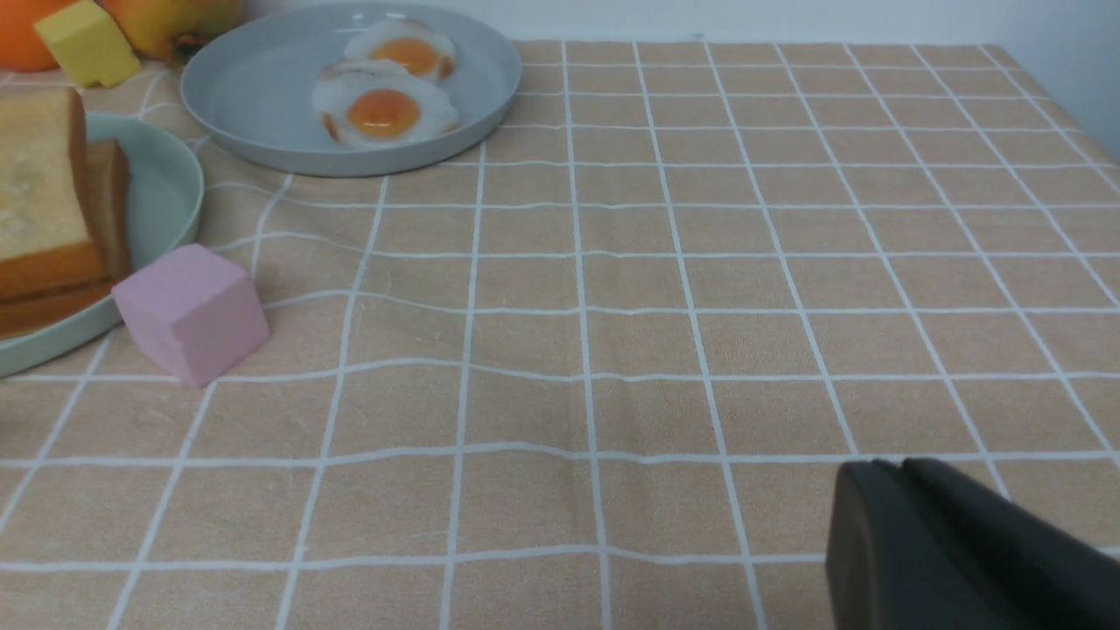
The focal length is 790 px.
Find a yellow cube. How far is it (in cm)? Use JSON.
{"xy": [83, 38], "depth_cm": 44.1}
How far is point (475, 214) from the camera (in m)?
0.388
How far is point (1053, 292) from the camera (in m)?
0.357
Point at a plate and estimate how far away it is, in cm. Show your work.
Position in the image: (250, 75)
Endpoints: (181, 89), (516, 89)
Size in pixels = 516 - 181 = 335 px
Physical size ≈ 18.2 cm
Depth = focal length × physical size / size in pixels = 790 × 18.2 / 335 = 42.9 cm
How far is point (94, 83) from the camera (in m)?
0.461
